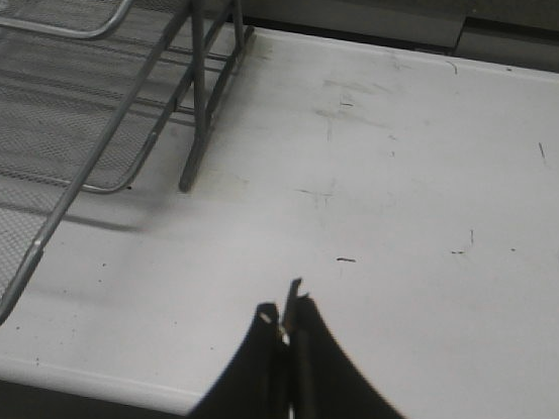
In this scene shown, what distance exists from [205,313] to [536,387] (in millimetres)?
237

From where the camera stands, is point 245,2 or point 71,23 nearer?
point 71,23

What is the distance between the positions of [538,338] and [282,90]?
0.348 metres

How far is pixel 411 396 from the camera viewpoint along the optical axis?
33.8 cm

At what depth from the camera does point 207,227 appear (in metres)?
0.419

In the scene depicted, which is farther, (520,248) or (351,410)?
(520,248)

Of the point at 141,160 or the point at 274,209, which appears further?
the point at 274,209

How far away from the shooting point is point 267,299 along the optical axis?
379mm

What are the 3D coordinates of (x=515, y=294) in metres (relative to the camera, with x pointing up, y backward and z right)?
(-0.067, -0.399, 0.187)

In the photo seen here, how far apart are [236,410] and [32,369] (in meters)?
0.311

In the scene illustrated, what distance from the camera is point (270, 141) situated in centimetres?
49.8

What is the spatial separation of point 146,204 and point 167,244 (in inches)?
1.92

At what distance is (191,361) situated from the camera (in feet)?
1.122

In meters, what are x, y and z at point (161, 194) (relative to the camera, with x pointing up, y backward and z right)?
(0.013, -0.439, -0.104)

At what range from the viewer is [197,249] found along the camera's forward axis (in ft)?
1.324

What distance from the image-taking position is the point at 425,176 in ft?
1.583

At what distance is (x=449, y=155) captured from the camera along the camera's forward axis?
50.4 cm

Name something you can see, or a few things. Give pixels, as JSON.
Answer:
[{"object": "rack", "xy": [71, 124]}]
